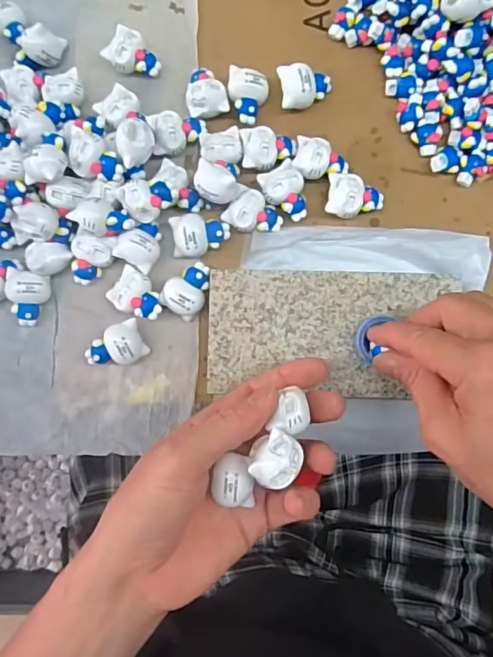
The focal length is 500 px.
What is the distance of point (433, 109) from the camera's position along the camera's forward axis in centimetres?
31.5

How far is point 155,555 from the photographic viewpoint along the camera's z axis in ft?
0.722

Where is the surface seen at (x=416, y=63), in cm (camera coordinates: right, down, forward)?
(10.7, -16.7, 31.7)

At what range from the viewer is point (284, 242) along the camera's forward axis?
0.308 m

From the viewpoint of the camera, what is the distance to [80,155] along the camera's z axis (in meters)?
0.293

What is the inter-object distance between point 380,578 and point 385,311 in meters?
0.246

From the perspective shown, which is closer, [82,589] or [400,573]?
[82,589]

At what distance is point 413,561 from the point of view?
1.357ft

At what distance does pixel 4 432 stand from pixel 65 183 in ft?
0.527

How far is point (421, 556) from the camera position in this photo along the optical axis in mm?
412

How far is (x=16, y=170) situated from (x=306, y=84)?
182 millimetres

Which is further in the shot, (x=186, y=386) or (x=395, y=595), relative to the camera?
(x=395, y=595)

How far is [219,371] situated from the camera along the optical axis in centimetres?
29.6

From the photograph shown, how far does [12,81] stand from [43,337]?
0.166m

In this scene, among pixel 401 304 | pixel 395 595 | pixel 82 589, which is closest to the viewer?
pixel 82 589

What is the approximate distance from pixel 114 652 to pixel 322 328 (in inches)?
7.64

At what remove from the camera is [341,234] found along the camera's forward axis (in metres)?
0.310

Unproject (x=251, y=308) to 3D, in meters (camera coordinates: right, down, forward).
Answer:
(0.003, -0.012, 0.298)

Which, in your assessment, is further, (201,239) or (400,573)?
(400,573)

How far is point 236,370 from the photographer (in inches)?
11.65

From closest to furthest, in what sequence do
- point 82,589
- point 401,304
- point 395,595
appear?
point 82,589 → point 401,304 → point 395,595

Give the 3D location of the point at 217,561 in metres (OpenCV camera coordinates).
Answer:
(-0.014, 0.110, 0.237)

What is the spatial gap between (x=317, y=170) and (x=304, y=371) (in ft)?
0.418
